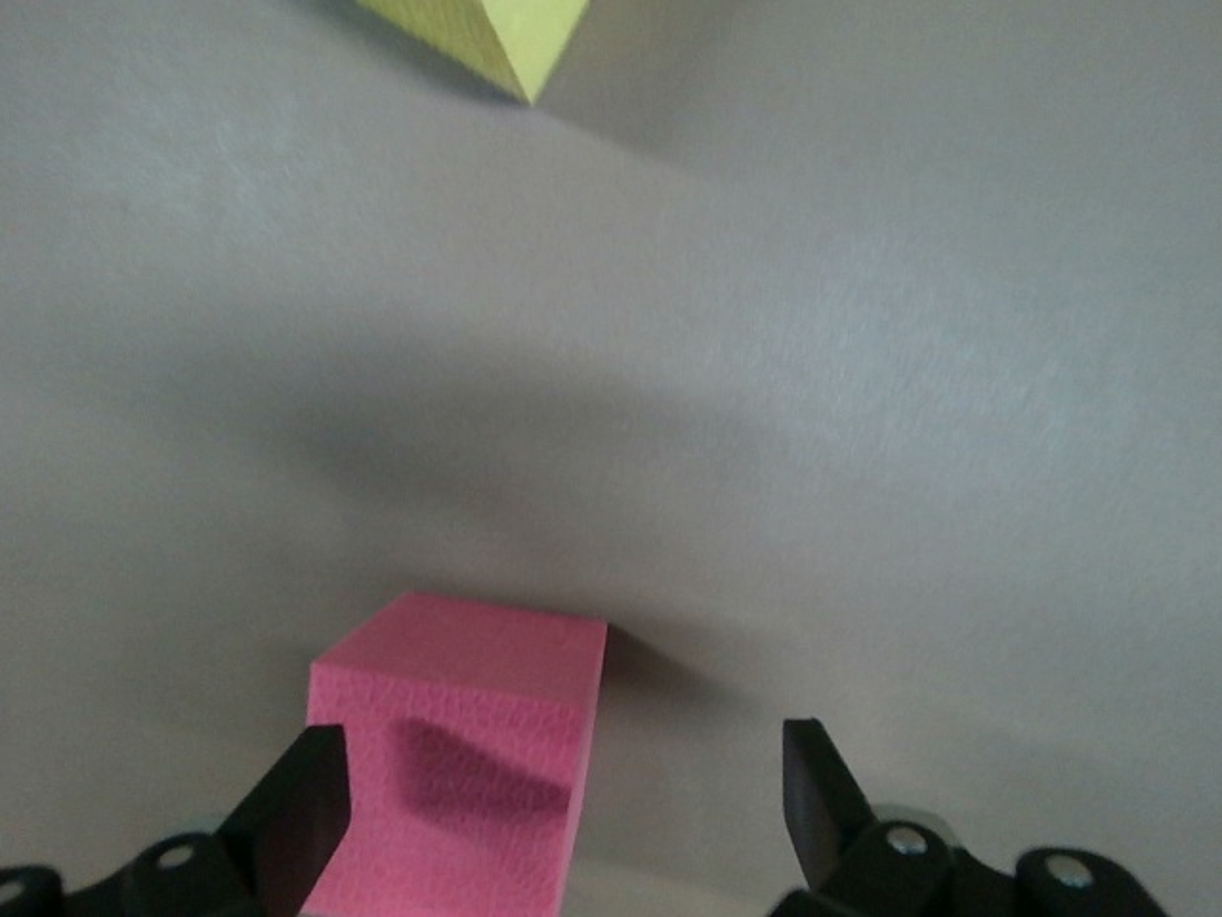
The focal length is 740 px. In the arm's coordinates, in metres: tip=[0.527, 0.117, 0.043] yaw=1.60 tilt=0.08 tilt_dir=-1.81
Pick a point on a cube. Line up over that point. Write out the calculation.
Cube: at (461, 767)
Going straight down, the gripper lands at: (566, 730)
Error right in the picture ≈ -0.021 m
Error up in the picture ≈ -0.004 m
Picture right, in the arm's axes = (cos(yaw), sin(yaw)) = (cos(1.60), sin(1.60)) = (-0.029, 1.000)
Picture up, in the arm's axes = (-sin(yaw), cos(yaw)) = (-1.000, -0.029)
Move = error right · picture right + error up · picture up = -0.021 · (-0.029, 1.000) + (-0.004) · (-1.000, -0.029) = (0.005, -0.021) m
Target = tip + move = (0.527, 0.117) + (0.005, -0.021) = (0.532, 0.096) m
Distance to move = √(0.005² + (-0.021)²) = 0.022 m
Lined up before the move (within 0.02 m)? 0.022 ≥ 0.02, so no
